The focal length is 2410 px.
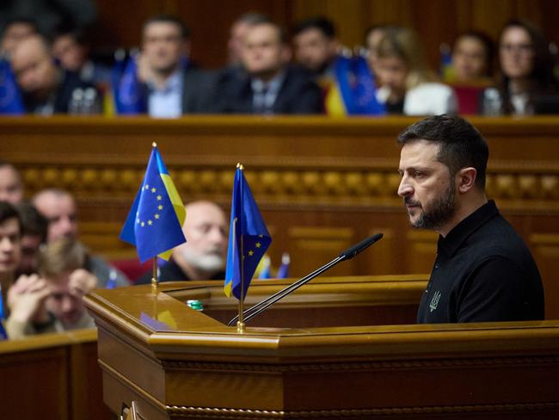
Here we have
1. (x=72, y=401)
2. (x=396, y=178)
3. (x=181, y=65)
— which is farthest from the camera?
(x=181, y=65)

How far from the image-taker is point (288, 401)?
4703mm

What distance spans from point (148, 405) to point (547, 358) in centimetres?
91

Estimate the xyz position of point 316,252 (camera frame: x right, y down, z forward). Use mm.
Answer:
(188, 214, 12094)

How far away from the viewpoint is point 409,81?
12937 millimetres

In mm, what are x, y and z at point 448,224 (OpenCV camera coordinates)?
(399, 34, 5695)

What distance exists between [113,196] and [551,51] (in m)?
2.55

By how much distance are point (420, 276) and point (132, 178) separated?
6.24 m

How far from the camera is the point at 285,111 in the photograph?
13.2 m

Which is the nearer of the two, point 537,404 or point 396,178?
point 537,404

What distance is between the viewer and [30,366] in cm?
793

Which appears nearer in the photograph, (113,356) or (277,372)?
(277,372)

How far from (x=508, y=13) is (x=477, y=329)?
45.4 ft

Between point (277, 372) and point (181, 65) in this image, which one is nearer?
point (277, 372)

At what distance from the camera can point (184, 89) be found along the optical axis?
14.0m

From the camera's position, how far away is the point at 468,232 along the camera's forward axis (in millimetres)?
5664

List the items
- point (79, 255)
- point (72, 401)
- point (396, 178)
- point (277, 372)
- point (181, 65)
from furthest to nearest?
point (181, 65) > point (396, 178) > point (79, 255) > point (72, 401) > point (277, 372)

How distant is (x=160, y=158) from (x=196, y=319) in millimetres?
1463

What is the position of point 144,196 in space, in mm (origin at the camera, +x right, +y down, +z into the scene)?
(-360, -35, 6398)

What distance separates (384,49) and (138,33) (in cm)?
747

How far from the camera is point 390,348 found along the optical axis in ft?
15.5

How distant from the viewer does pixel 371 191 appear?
39.4 feet

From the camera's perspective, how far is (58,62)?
56.2 ft
